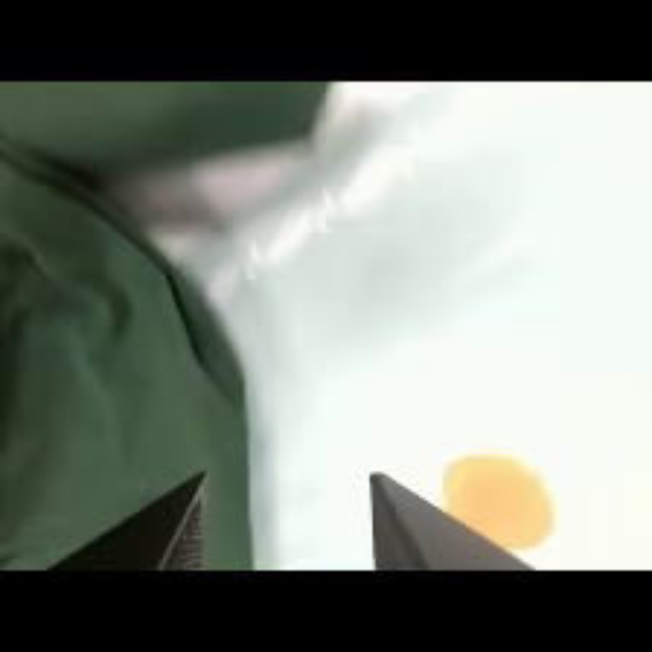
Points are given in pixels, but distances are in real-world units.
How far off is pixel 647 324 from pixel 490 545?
0.327 ft

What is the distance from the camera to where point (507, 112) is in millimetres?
200

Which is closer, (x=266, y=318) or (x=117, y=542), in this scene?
(x=117, y=542)

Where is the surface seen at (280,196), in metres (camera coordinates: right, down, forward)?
(-0.001, -0.061, 0.246)

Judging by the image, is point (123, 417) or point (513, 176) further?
point (123, 417)

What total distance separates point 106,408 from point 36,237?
3.49 inches

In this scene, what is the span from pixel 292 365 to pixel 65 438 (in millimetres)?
153

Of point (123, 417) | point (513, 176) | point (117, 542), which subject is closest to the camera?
point (117, 542)

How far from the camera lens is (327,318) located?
252mm

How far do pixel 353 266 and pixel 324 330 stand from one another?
0.028 meters

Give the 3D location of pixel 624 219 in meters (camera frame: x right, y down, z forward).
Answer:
(0.099, -0.041, 0.193)

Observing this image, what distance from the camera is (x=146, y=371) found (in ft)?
1.015

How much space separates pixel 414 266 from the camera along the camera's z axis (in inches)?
9.02

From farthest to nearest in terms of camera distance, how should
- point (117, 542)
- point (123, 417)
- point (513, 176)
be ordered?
point (123, 417) > point (513, 176) > point (117, 542)

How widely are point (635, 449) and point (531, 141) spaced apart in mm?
102

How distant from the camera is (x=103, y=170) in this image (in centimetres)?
28.1

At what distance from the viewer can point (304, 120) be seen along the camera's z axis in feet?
0.760

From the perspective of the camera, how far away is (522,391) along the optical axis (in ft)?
0.734

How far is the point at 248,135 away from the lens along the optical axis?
0.244m

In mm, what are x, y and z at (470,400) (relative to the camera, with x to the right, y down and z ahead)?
(66, 13, 234)

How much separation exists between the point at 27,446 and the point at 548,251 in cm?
28.3

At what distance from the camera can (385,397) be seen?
250 mm
